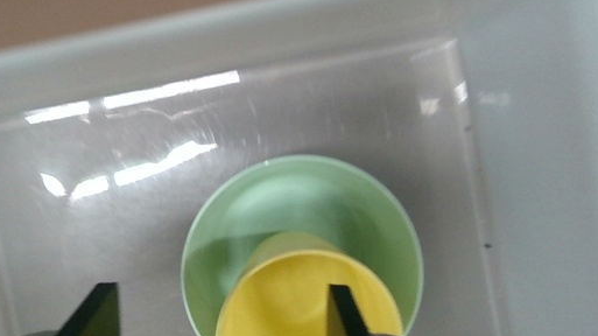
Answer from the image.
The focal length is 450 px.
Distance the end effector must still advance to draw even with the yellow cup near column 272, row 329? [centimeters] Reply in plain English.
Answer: The approach-axis offset between the TCP and the yellow cup near column 272, row 329 is 8.2 cm.
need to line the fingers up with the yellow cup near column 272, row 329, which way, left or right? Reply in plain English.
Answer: To center on the yellow cup near column 272, row 329, the arm must translate right.
